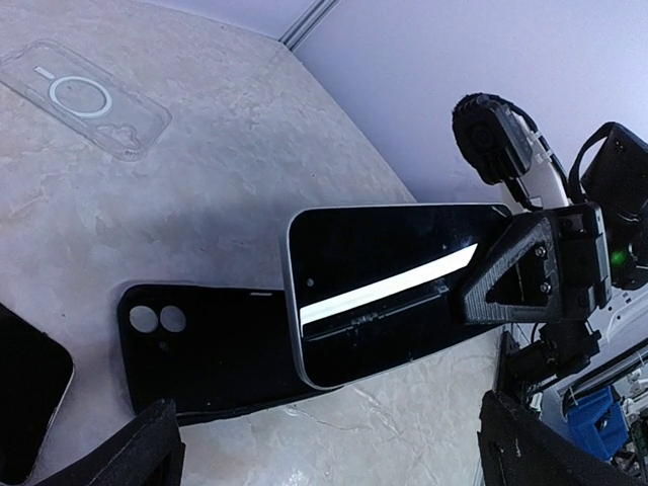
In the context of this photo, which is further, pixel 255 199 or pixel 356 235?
pixel 255 199

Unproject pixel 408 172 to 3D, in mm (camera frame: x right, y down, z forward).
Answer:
(167, -142, 697)

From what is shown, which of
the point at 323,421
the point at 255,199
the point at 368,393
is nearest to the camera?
the point at 323,421

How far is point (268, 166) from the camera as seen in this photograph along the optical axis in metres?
0.351

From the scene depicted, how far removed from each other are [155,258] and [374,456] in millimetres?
200

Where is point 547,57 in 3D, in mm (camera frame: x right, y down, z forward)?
(409, -343, 508)

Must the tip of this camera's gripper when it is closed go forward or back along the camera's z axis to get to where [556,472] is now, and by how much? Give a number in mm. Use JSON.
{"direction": "back", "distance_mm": 41}

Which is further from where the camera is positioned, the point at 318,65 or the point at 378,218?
the point at 318,65

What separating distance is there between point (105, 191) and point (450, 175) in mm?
607

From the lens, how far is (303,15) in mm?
682

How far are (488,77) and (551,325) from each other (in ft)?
1.481

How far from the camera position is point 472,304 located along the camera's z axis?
16.1 centimetres

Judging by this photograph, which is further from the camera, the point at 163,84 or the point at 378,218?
the point at 163,84

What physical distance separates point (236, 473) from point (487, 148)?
23.3 centimetres

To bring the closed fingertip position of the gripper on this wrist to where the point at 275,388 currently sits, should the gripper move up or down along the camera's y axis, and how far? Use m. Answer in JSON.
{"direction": "down", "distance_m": 0.037}

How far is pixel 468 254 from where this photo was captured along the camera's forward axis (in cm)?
17.3

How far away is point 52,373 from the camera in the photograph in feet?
0.375

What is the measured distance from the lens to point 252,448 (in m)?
0.171

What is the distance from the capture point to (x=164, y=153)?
0.838 feet

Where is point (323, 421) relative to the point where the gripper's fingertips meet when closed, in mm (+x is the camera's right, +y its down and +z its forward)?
(-2, 66, 121)

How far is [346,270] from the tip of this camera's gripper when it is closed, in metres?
0.061

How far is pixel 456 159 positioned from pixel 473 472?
0.541 m

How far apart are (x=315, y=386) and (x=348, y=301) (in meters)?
0.036

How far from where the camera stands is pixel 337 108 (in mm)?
634

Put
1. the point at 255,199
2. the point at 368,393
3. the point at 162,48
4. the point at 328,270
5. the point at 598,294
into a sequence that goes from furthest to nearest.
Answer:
the point at 162,48 → the point at 255,199 → the point at 368,393 → the point at 598,294 → the point at 328,270

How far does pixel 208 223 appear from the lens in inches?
9.80

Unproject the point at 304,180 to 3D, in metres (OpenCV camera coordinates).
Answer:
(-0.023, -0.068, 0.385)
